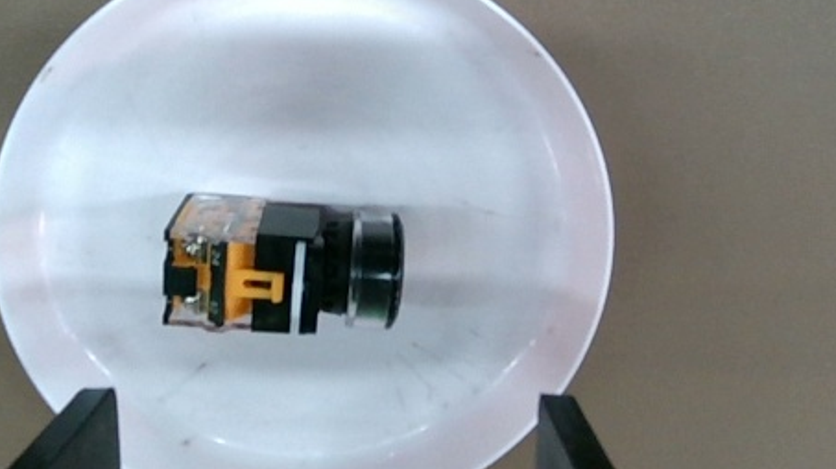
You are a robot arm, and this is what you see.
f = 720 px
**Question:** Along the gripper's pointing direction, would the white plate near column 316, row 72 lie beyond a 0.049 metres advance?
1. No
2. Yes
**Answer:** 2.

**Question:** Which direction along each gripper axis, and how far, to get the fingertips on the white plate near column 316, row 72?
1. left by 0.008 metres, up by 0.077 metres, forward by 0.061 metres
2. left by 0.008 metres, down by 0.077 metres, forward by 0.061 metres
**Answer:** 1.

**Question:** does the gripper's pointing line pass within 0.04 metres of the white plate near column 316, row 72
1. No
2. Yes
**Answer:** 1.

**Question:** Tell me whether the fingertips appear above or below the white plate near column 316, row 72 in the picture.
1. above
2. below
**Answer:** 2.

